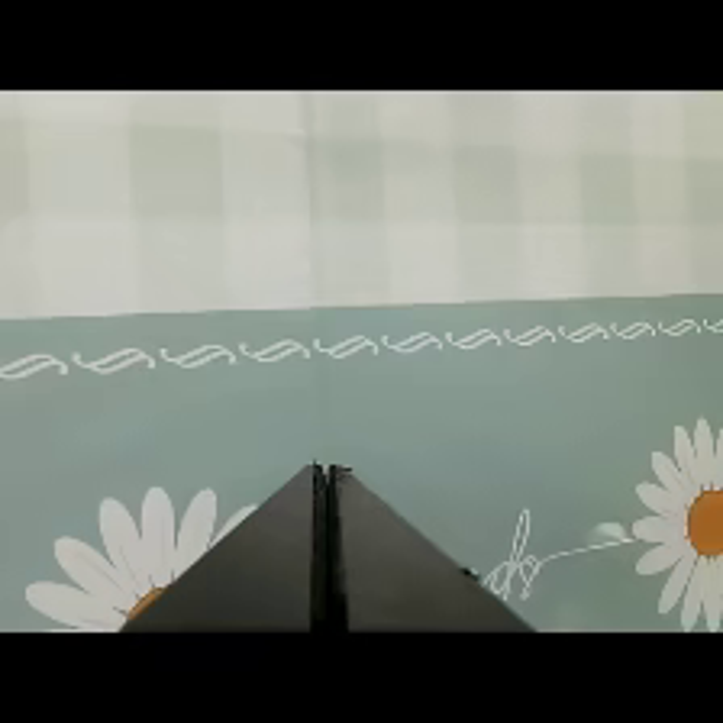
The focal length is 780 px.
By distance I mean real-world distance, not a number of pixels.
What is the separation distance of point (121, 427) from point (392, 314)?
133mm

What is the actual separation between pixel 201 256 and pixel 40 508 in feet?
0.393

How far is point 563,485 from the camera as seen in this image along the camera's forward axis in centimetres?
40.1

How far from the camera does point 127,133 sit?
1.034 feet

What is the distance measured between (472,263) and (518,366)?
0.188 feet

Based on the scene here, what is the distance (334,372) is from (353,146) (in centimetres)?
10.5

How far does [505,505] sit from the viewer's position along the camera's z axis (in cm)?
38.6

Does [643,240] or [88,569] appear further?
[643,240]

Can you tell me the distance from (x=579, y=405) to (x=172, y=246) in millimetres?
224

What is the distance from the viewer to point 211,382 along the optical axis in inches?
12.89

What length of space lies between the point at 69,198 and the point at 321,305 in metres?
0.114

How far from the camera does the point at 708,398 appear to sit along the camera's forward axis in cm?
44.5

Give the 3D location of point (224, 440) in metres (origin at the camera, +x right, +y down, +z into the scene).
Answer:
(-0.048, 0.028, 0.329)

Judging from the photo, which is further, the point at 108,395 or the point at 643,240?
the point at 643,240

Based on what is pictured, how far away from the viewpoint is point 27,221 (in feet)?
0.981

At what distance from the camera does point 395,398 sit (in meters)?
0.363

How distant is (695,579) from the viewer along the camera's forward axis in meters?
0.438

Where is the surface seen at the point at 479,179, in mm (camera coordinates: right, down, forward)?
(71, -97, 384)

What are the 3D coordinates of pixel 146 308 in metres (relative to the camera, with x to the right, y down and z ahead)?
(-0.078, -0.027, 0.317)

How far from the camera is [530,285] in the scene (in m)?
0.396
